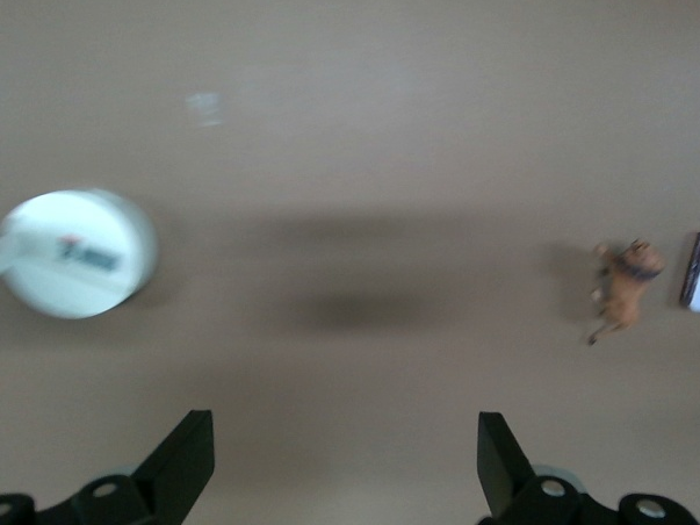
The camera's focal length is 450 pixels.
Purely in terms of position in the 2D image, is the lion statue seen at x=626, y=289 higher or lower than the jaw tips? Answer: In the 2D image, the lion statue seen at x=626, y=289 appears higher than the jaw tips.
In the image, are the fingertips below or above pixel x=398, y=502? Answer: In the image, the fingertips are above pixel x=398, y=502.
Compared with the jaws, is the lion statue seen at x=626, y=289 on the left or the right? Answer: Right for the lion statue seen at x=626, y=289.
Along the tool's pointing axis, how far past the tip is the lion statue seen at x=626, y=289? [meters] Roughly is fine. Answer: Something like 0.28 m.
